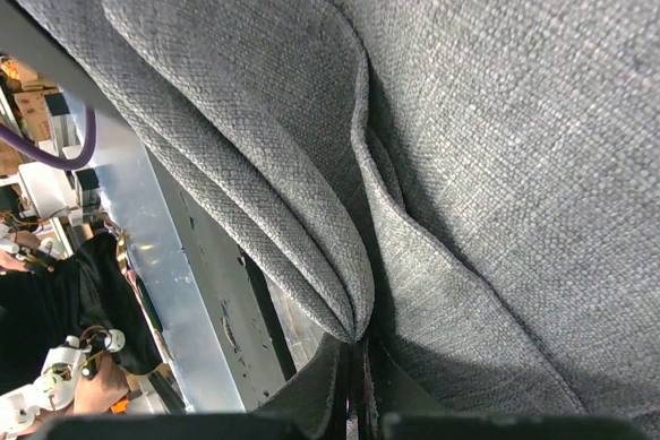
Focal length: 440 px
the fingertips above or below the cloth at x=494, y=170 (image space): below
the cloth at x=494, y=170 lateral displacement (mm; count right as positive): +27
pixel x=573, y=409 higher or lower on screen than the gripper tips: lower
